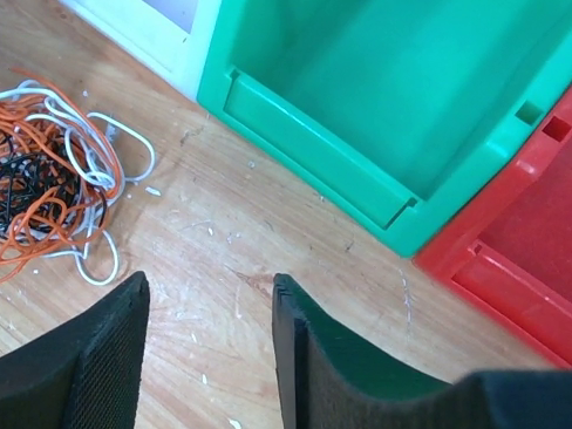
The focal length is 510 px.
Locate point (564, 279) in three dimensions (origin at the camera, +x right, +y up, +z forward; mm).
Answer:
(125, -30, 241)

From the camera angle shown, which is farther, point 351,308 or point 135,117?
point 135,117

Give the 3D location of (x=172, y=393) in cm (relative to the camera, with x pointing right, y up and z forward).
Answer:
(-5.7, -9.0, 24.8)

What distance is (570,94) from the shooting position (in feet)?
0.572

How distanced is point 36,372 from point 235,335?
0.182m

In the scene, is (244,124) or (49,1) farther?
(49,1)

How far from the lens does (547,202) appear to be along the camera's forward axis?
0.246m

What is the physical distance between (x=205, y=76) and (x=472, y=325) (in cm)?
16.8

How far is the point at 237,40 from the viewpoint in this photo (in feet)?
0.677

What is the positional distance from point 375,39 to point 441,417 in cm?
24.9

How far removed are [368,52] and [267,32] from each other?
0.062 m

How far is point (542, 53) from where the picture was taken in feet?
0.673

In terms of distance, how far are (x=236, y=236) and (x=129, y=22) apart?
0.116m

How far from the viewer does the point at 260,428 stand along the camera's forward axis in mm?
244

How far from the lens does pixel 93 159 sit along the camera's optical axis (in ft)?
0.781

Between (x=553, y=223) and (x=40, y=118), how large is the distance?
244mm

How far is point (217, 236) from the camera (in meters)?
0.257

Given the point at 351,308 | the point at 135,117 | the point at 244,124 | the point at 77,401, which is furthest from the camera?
the point at 135,117

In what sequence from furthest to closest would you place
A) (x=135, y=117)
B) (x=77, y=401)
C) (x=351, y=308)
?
(x=135, y=117), (x=351, y=308), (x=77, y=401)

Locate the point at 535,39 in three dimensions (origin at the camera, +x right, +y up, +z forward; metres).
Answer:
(0.119, 0.084, 0.256)

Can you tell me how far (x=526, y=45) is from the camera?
0.257 meters

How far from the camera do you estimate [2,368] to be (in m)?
0.074

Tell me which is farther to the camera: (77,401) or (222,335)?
(222,335)
